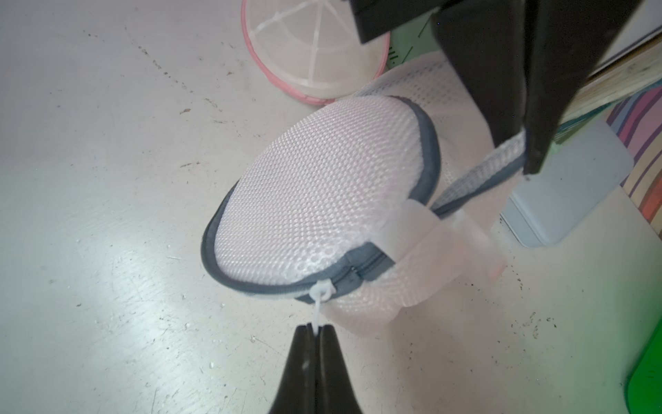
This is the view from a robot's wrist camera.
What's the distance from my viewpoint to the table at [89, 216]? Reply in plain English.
Around 20.3 cm.
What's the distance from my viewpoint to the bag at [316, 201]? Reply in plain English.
Around 11.0 cm.
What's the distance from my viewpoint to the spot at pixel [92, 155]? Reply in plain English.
Around 21.6 cm.
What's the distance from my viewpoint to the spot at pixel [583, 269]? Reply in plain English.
Around 27.8 cm.
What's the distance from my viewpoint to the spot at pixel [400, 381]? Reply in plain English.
Around 21.2 cm.
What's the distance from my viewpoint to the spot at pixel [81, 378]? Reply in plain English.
Around 17.5 cm.
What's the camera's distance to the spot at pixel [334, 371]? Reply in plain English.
Around 6.8 cm.
